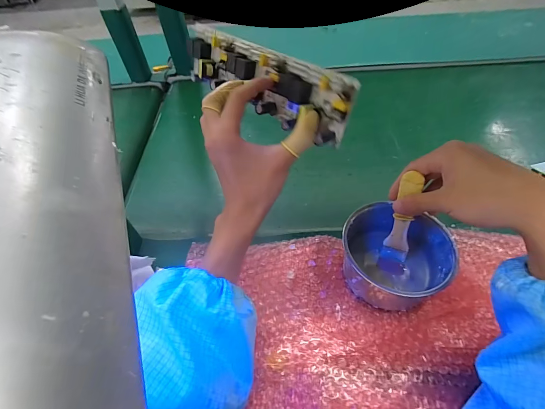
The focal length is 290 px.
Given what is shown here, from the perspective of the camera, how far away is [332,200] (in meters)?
0.494

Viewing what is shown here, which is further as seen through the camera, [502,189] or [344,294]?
[344,294]

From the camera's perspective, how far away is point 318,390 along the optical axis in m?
0.292

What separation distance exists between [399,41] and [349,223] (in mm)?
830

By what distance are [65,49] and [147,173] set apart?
399mm

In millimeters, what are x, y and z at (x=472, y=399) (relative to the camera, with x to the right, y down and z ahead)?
(194, 189, 283)

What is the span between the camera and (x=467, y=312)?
341 millimetres

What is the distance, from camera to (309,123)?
267 millimetres

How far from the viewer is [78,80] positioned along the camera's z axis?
0.172m

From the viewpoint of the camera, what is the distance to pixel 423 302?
1.175ft

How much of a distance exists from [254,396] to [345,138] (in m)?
0.452

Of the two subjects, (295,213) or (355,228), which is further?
(295,213)

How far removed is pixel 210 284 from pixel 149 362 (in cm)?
7.4

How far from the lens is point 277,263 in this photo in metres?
0.374

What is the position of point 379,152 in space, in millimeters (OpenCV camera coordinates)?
(195, -95, 530)

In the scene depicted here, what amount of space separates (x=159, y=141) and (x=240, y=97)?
408mm

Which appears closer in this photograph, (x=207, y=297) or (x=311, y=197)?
(x=207, y=297)

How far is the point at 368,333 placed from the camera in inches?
12.95

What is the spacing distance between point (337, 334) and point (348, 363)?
0.031 m

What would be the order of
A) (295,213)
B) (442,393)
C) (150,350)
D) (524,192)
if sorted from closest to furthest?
(524,192)
(150,350)
(442,393)
(295,213)

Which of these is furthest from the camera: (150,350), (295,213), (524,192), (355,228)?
(295,213)

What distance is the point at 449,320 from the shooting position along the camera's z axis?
0.332m

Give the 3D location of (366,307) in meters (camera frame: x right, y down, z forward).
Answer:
(0.114, 0.125, 0.354)
